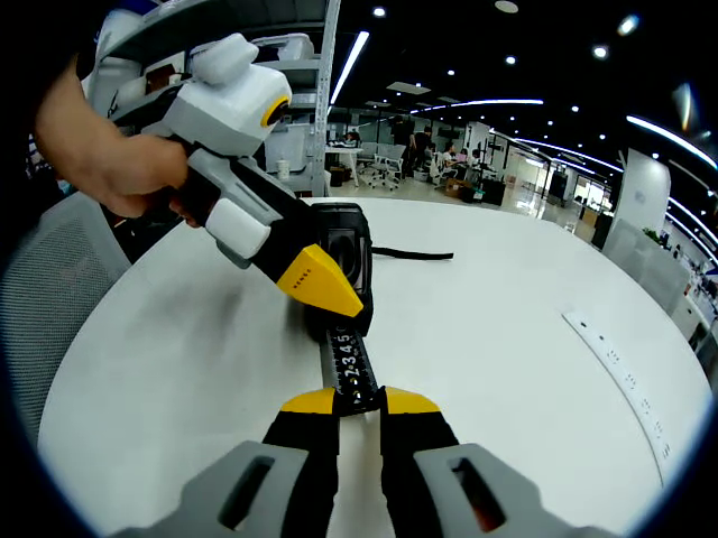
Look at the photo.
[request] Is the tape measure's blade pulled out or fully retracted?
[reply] Partly pulled out
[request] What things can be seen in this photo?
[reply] A round table with a tape measure and a ruler on it, two grippers, a person's hand, shelves, chairs, and people in an office behind.
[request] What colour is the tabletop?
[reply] White
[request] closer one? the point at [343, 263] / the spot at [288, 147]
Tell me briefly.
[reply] Looks like the point at [343, 263].
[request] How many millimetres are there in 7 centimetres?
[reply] 70 millimetres
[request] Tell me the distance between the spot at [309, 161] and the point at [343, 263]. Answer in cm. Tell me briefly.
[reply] 113.6 cm
